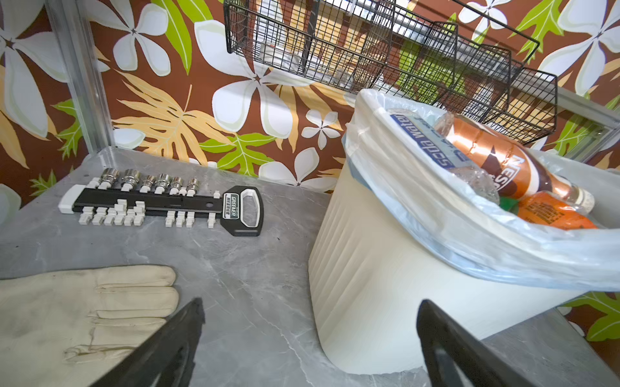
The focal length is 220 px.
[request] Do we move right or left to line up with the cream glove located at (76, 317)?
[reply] left
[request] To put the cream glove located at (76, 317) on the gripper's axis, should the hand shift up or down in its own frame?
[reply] down
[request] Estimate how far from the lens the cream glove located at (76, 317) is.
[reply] approximately 24.6 centimetres
